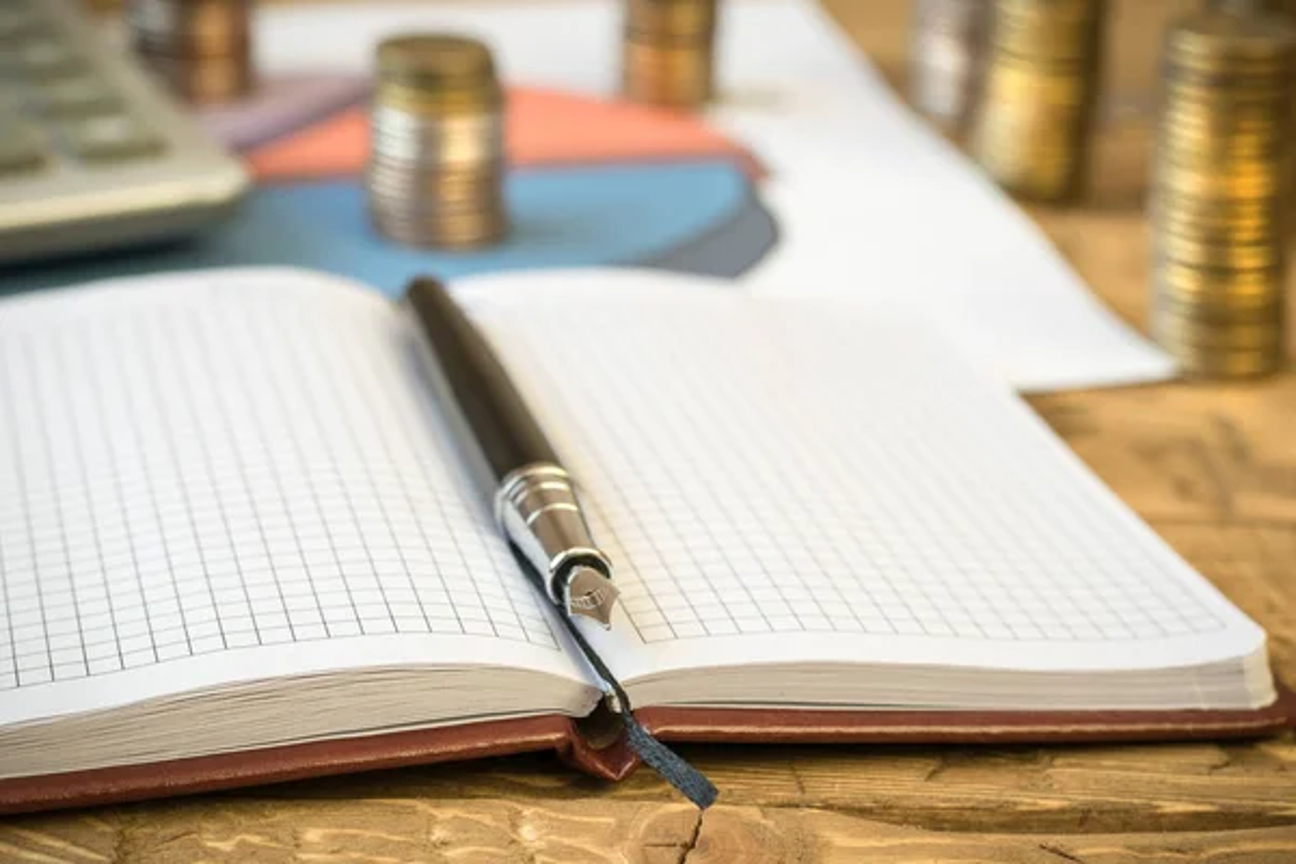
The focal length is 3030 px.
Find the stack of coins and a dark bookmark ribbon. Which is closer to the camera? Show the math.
Stack of coins: pixel (1225, 193), depth: about 56.0 cm
Dark bookmark ribbon: pixel (633, 726), depth: about 41.5 cm
Depths: 41.5 < 56.0
Answer: dark bookmark ribbon
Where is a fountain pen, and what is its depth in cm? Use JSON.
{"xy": [515, 459], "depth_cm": 45.3}
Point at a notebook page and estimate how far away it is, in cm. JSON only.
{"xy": [834, 493], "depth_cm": 47.2}
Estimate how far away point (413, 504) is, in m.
0.45
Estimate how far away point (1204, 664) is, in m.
0.44
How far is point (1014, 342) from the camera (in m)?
0.59
